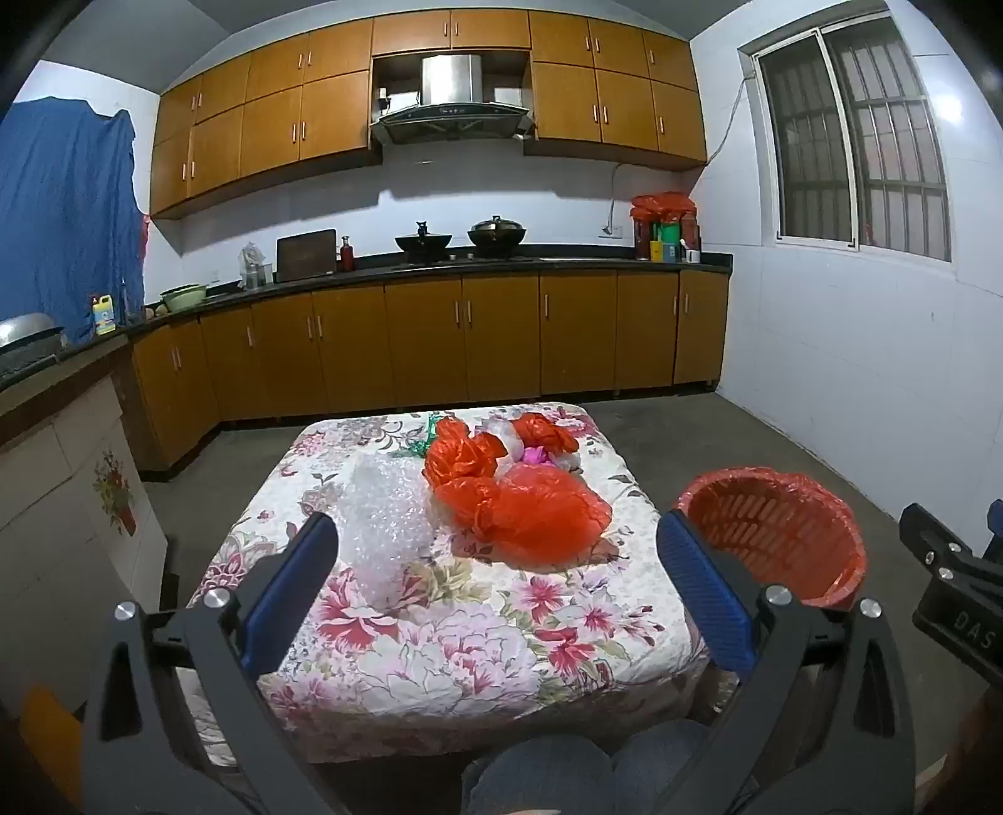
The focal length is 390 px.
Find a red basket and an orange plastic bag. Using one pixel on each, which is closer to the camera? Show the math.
Red basket: pixel (792, 533), depth ≈ 43.8 cm
Orange plastic bag: pixel (534, 428), depth ≈ 49.8 cm
Comparison: 43.8 < 49.8
Closer to the camera: red basket
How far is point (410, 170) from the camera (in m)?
1.986
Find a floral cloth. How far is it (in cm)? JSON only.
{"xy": [486, 654], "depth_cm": 27.1}
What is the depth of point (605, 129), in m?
1.681
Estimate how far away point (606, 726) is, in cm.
27.1
